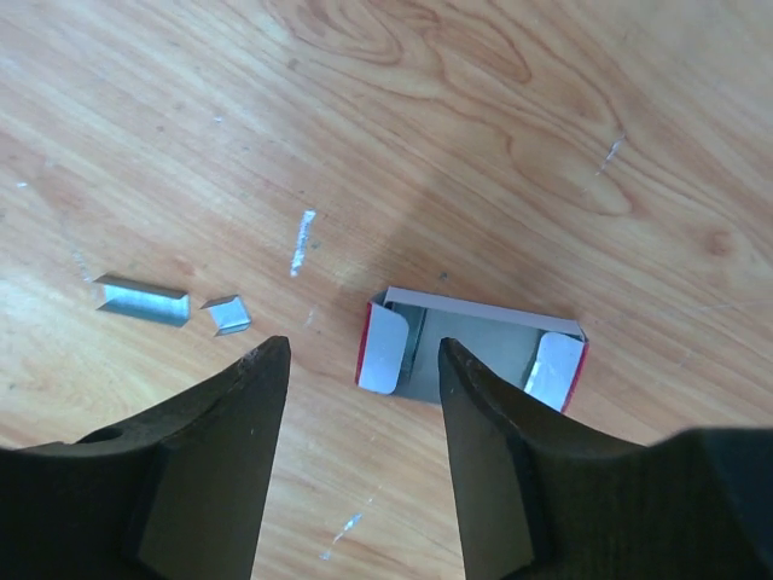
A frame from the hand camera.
**Left or right of the claw is the staple strip at column 145, row 300?**
left

**Does the tiny fragment at column 227, row 314 lie on the left-hand or right-hand side of the gripper?**
left

**How far are you from the small open cardboard tray at column 497, row 343? Measure from the fingertips. (in mm) Just the number.**
50

